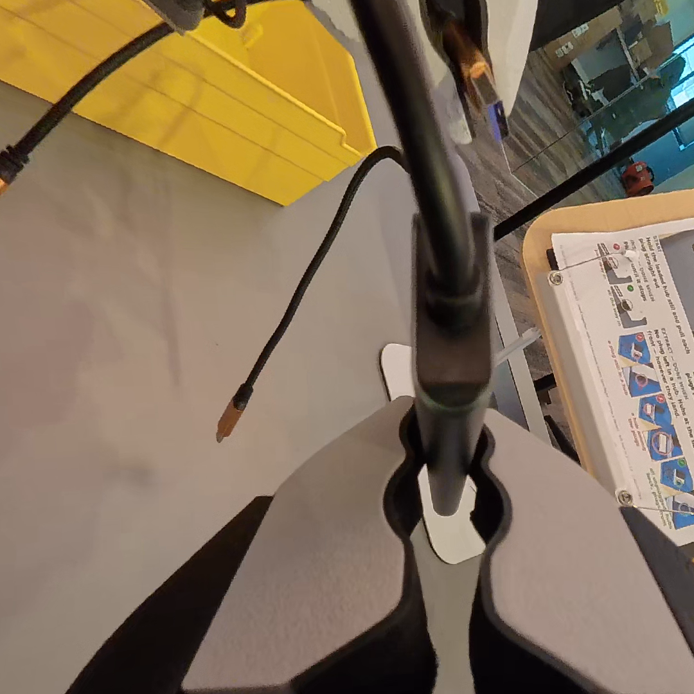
The z-distance from the camera to point x=397, y=351 is 21 inches.
Of point x=441, y=392 and point x=180, y=540, the one farther from the camera is point x=180, y=540.
In this image, the depth of point x=242, y=577 is roughly 3 inches.
Point x=393, y=343 and point x=441, y=392 are 19 inches apart.
